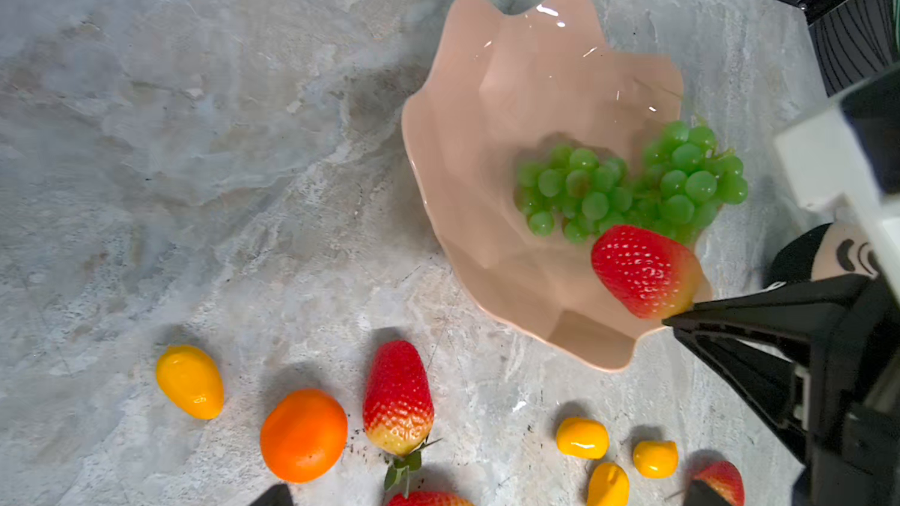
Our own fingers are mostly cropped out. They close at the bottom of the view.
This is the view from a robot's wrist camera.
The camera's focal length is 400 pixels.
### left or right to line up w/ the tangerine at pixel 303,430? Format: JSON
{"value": "left"}

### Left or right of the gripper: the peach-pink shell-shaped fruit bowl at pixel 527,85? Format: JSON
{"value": "right"}

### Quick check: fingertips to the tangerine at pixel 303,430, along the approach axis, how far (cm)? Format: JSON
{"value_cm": 8.7}

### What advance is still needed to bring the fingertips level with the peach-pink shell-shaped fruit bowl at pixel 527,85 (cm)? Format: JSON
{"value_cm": 28.5}

